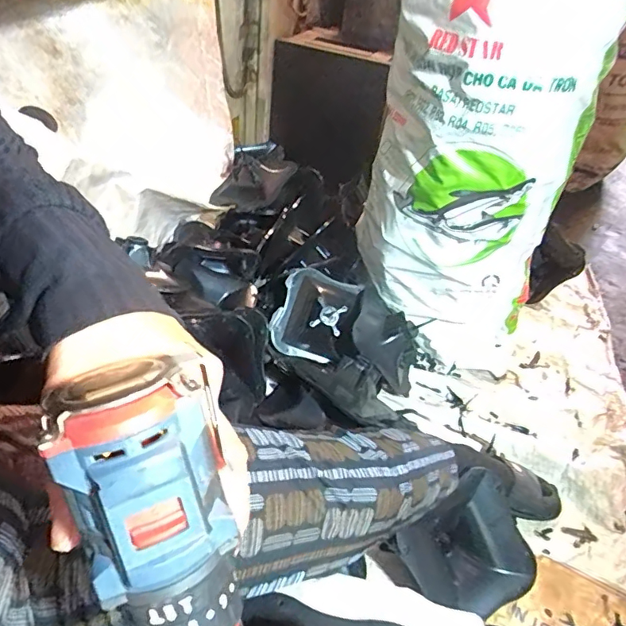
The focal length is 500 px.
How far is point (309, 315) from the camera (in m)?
0.979
